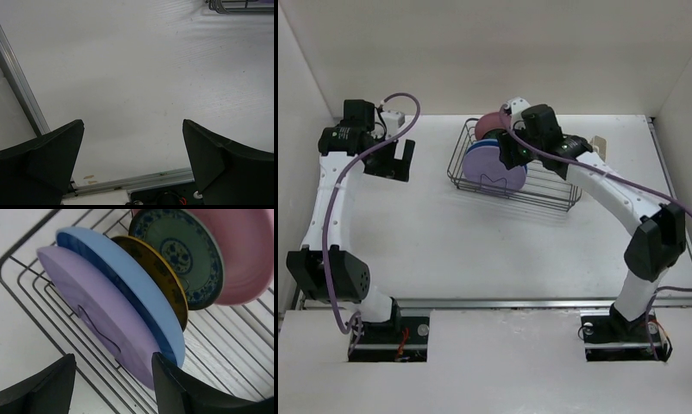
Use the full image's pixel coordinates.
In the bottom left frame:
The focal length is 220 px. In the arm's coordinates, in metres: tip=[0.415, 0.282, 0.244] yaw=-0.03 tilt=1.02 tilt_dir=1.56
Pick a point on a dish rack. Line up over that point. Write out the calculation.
Dish rack: at (25, 302)
Where the gripper would land: (122, 360)
Offset right in the image ≈ -0.161 m
Offset up in the image ≈ 0.095 m
Image right, in the arm's axes = (cos(yaw), sin(yaw)) = (cos(-0.03), sin(-0.03)) = (1.000, -0.030)
Image up, in the arm's axes = (-sin(yaw), cos(yaw)) = (0.030, 1.000)
Move = offset right × image right + offset up × image up = -0.161 × (1.000, -0.030) + 0.095 × (0.030, 1.000) = (-0.158, 0.100) m
New position = tip + move = (0.415, 0.282) + (-0.158, 0.100) = (0.257, 0.382) m
Distance to move = √((-0.158)² + 0.100²) = 0.187 m
Lined up before moving (within 0.02 m)? 0.187 ≥ 0.02, so no
